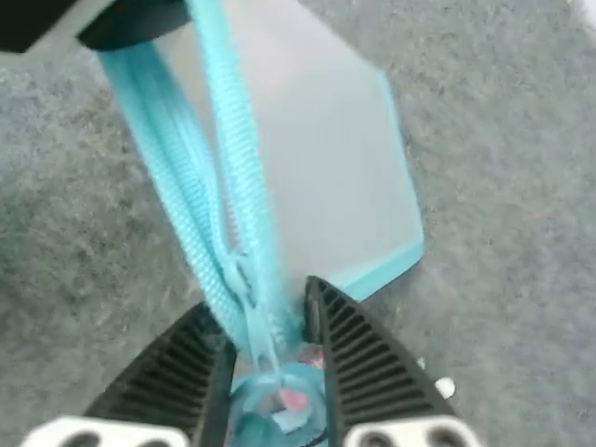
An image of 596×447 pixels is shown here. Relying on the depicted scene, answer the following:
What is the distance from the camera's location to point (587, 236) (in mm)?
346

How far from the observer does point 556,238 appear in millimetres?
336

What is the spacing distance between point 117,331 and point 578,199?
1.151 ft

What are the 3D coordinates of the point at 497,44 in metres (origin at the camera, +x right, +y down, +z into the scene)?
(0.162, -0.145, 0.350)

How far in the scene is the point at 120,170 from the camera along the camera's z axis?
0.786ft

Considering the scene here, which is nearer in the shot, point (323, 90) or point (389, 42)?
point (323, 90)

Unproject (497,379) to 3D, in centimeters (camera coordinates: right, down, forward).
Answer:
(13.7, 10.7, 29.7)

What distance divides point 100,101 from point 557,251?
1.102 feet

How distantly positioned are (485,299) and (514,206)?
0.252 feet

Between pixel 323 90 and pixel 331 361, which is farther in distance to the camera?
pixel 323 90

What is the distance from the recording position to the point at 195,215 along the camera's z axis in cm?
10.7

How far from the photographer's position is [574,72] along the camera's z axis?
372 mm

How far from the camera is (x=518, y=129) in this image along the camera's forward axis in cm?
34.2

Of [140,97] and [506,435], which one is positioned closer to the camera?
[140,97]

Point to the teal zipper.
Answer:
[225, 155]

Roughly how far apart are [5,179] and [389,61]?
251 millimetres

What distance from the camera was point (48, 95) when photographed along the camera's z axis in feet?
0.777

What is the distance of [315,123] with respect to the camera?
242 millimetres
